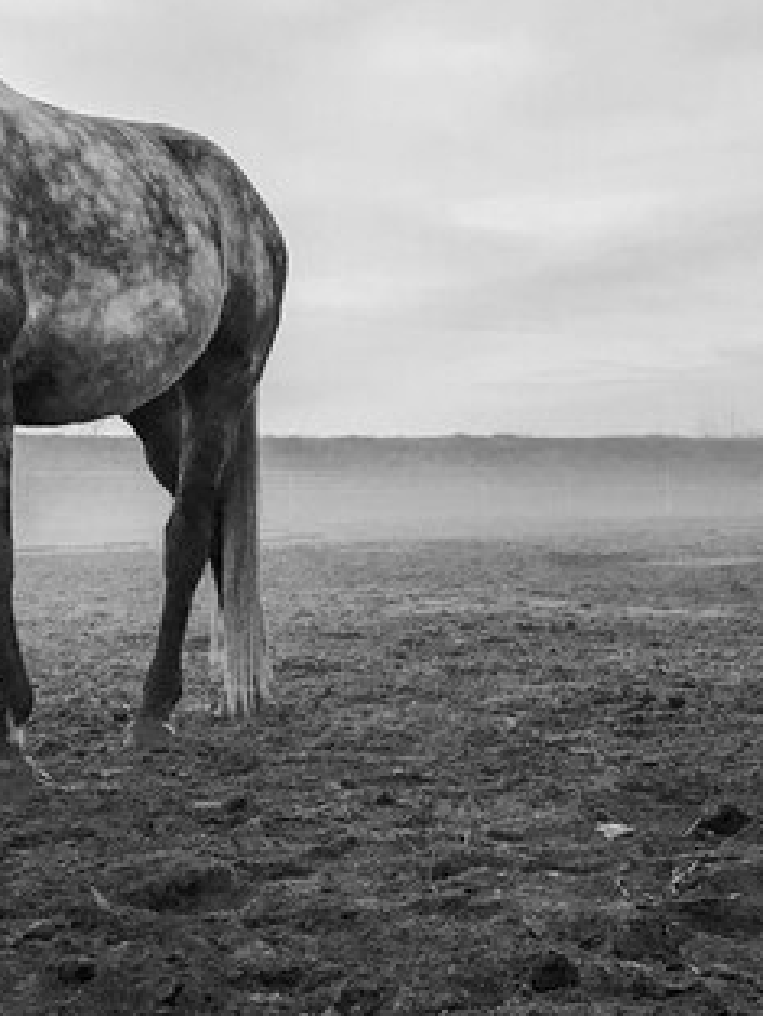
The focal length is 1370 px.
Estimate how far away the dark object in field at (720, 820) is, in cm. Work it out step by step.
Edges: (690, 836), (744, 809)
Physical size ≈ 17.3 cm
Size in pixels = √((744 - 690)² + (836 - 809)²) = 60 px
Distance from the camera = focal length · physical size / size in pixels = 1370 · 17.3 / 60 = 395.0 cm
